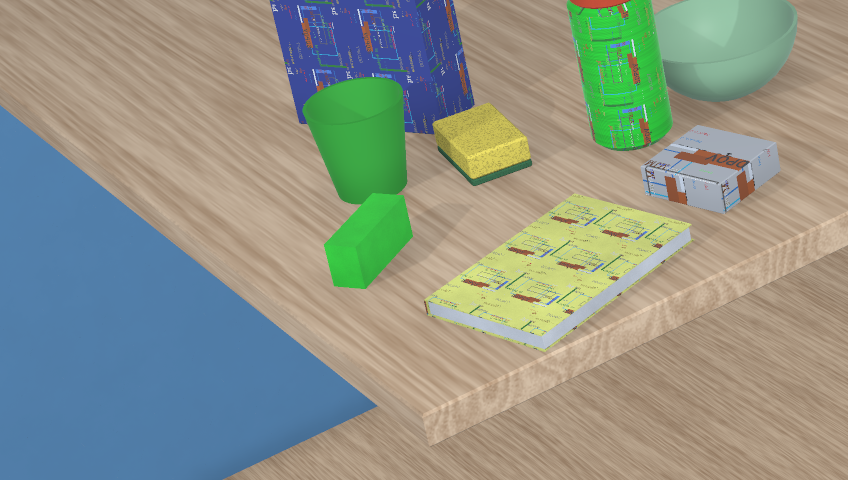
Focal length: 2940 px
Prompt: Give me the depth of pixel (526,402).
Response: Approx. 3.82 m.

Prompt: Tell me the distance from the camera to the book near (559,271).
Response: Approx. 2.31 m.

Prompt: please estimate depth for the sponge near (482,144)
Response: Approx. 2.50 m.

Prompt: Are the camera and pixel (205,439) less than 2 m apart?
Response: No.

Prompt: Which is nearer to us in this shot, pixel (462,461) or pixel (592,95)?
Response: Pixel (592,95).

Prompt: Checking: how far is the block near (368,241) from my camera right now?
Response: Approx. 2.37 m.

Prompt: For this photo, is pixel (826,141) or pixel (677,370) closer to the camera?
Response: Pixel (826,141).

